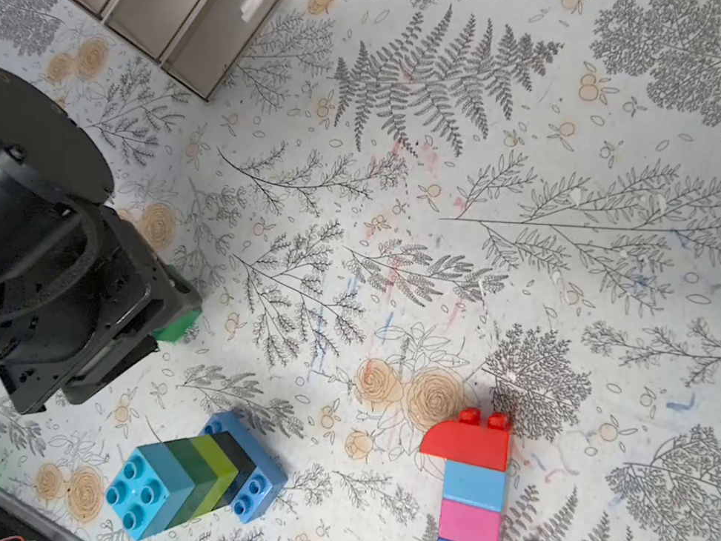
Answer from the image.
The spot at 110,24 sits 333 mm from the camera.
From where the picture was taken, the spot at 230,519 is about 346 mm away.
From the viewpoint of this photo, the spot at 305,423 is 337 mm away.
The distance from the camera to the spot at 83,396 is 312 mm.
